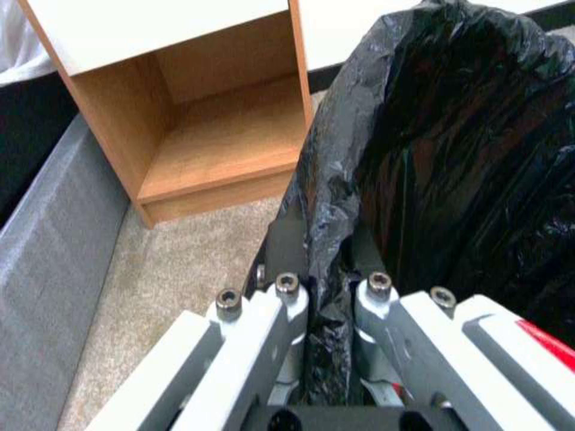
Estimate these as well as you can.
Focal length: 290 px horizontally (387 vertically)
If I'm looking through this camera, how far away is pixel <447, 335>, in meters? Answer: Roughly 0.065 meters
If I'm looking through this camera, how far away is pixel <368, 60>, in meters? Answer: Roughly 0.120 meters
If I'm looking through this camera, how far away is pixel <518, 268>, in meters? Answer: Roughly 0.205 meters
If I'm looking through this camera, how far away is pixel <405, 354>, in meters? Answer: Roughly 0.075 meters
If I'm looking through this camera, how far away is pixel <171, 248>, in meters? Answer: Roughly 0.601 meters
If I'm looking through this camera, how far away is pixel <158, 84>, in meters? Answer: Roughly 0.748 meters
